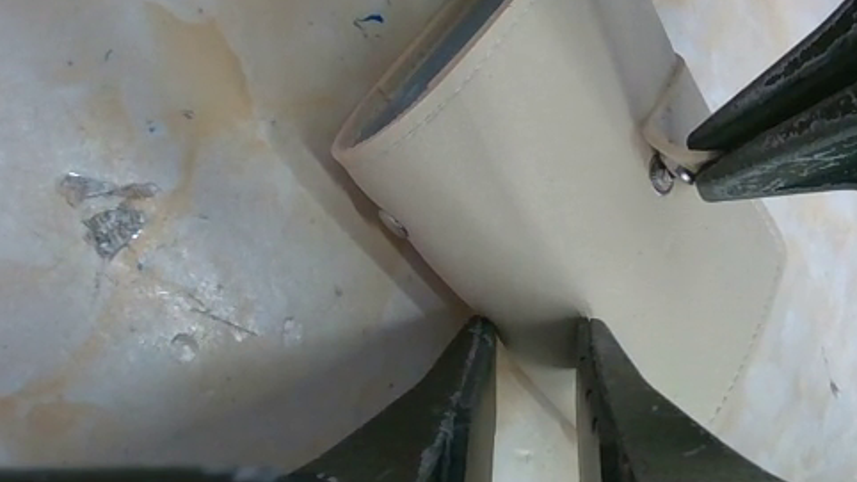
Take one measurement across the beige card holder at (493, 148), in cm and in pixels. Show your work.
Actual span ~ 10.3 cm
Edge pixels: (445, 7), (752, 350)
Span in the image = sqrt((752 - 445)**2 + (350 - 7)**2) = 460 px
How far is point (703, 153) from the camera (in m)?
0.15
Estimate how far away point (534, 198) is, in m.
0.14
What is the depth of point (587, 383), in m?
0.13
